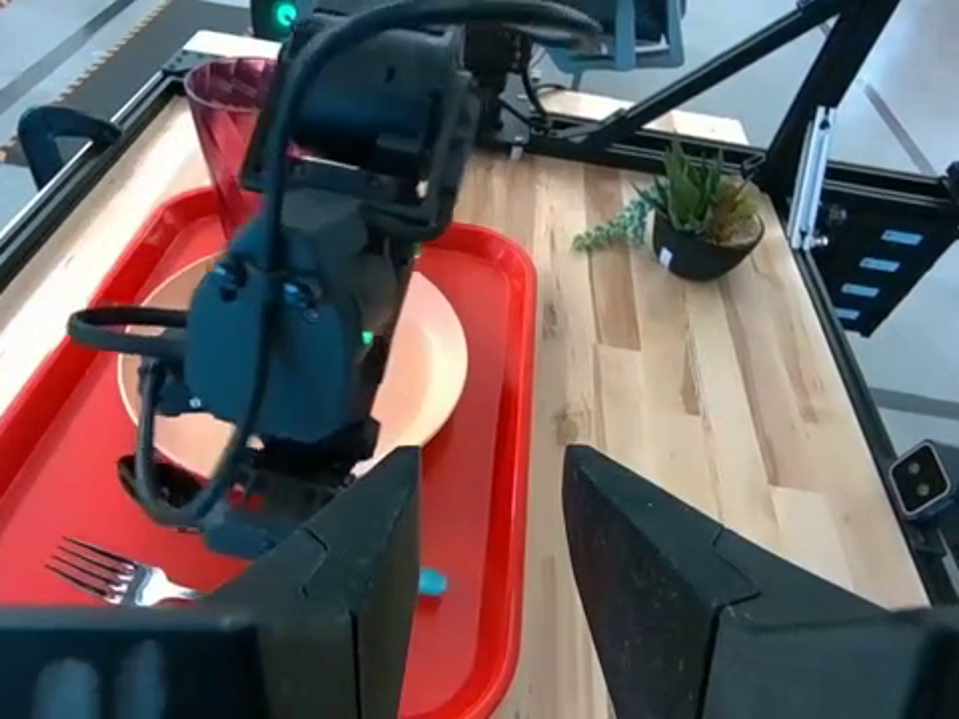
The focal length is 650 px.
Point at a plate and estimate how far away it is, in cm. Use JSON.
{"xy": [418, 396], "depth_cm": 49.4}
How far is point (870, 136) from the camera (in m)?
2.491
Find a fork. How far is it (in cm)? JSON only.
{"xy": [128, 582], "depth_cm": 38.1}
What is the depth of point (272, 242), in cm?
20.2
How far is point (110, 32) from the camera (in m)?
2.668
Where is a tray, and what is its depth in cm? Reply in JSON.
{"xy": [34, 492], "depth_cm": 41.6}
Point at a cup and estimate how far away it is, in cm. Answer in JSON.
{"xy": [226, 82], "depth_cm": 51.1}
